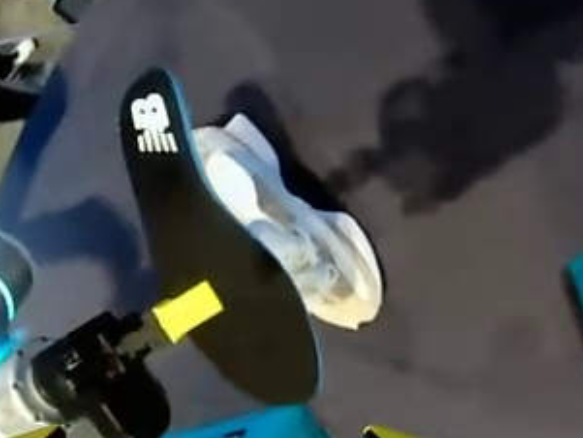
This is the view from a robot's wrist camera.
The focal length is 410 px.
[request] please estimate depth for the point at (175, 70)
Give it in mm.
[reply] 487 mm
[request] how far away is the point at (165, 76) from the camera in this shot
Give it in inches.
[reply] 10.8 in
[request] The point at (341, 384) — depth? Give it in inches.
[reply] 20.8 in
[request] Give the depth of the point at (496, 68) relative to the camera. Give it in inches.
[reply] 14.4 in
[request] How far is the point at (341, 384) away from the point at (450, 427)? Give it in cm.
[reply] 17.1 cm
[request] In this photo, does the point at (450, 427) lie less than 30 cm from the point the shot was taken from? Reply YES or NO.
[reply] NO
